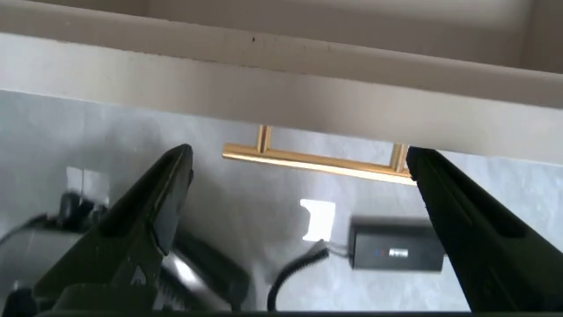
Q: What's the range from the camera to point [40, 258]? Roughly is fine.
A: About 0.42 m.
